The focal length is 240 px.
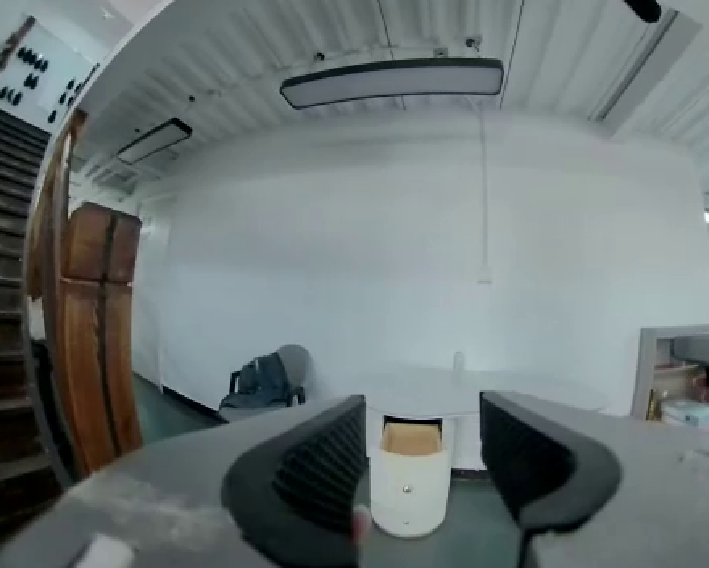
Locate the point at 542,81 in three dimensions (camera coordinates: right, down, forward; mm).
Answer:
(1089, -1285, 916)

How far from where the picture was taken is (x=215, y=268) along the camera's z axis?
1.980 meters

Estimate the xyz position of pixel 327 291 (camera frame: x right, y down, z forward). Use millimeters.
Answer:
(-173, 48, 1603)

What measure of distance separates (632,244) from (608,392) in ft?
3.318

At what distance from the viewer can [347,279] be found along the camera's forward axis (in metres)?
1.561

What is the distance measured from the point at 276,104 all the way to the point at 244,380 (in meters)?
1.984

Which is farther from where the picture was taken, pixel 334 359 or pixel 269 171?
pixel 269 171

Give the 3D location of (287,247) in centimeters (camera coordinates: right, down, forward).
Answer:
(-47.8, -25.2, 173.5)

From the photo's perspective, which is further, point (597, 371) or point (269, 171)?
point (269, 171)

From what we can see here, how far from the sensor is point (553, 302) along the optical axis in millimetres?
1111

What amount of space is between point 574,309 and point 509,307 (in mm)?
423

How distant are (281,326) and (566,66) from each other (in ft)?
8.162

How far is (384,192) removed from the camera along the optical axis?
59.65 inches

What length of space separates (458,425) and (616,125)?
2.275 metres

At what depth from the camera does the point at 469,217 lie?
131.5 centimetres

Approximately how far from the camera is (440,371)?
1280 millimetres

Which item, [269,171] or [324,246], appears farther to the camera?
[269,171]

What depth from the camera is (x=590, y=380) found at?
0.988m

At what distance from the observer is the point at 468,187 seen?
4.352 feet

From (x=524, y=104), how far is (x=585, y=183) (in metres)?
0.716

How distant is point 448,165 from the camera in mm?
1377
